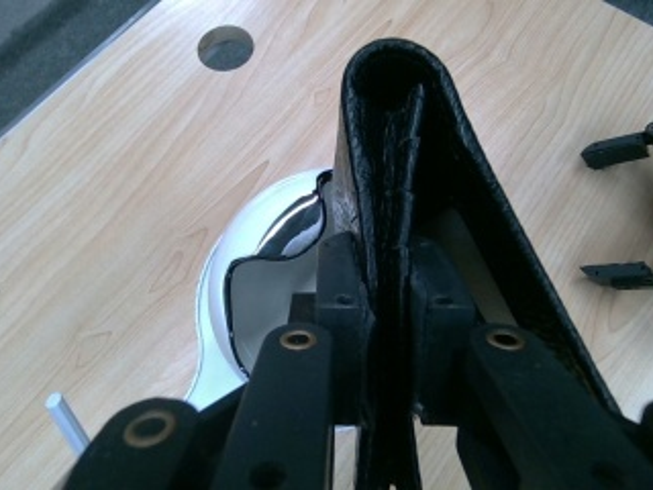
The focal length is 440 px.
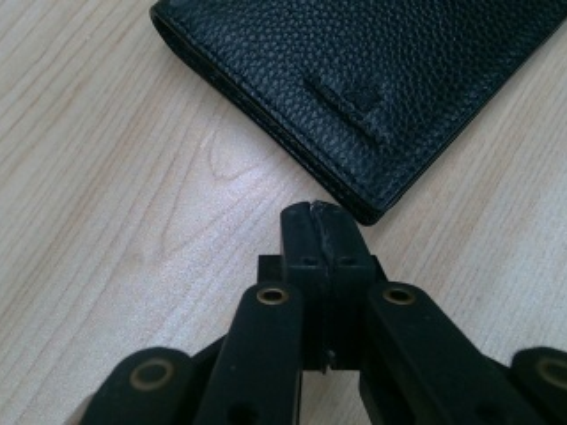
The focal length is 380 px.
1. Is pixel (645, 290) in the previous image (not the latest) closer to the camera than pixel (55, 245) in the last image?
no
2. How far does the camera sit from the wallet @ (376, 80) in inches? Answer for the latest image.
4.4 inches
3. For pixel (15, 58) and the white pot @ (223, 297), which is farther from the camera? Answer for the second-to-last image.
pixel (15, 58)
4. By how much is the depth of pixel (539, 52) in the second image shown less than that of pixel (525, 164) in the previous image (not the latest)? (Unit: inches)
8.5 inches
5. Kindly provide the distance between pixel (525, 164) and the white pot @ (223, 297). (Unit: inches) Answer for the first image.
10.3 inches
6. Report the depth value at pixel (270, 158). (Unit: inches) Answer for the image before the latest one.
13.9 inches
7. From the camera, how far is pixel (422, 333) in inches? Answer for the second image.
2.4 inches
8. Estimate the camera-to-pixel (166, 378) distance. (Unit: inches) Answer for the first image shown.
11.8 inches
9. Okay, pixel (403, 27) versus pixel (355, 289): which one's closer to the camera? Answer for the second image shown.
pixel (355, 289)
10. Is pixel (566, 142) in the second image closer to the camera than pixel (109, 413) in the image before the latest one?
yes
